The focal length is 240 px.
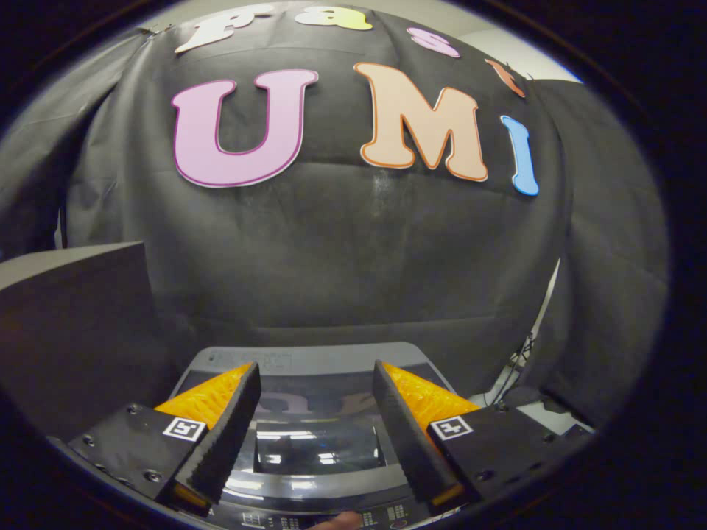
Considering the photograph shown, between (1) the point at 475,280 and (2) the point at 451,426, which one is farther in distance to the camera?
(1) the point at 475,280

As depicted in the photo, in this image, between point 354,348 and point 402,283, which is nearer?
point 354,348

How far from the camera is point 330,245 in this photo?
1.478ft

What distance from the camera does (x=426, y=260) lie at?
0.498 meters

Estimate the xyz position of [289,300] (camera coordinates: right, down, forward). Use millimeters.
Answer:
(-127, 81, 461)

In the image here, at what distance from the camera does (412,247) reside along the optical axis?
1.589 ft

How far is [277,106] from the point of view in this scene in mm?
346

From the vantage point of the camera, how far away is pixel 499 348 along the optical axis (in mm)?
626

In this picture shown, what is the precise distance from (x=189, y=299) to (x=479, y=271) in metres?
0.661

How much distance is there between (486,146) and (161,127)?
74.1cm

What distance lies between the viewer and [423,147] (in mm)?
431

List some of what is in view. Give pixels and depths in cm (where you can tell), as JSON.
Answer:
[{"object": "dark panel", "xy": [67, 331]}, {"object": "control panel", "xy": [387, 514]}, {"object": "washing machine", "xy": [317, 434]}, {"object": "black cloth wall", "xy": [325, 258], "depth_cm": 45.4}]

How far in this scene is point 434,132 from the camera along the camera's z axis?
42.4 centimetres

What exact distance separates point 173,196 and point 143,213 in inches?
3.40

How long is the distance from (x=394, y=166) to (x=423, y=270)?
0.251 metres

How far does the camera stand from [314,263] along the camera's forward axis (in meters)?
0.453

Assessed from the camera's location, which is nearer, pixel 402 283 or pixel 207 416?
pixel 207 416

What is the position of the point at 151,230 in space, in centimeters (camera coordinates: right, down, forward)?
(-40.4, -8.7, 35.8)
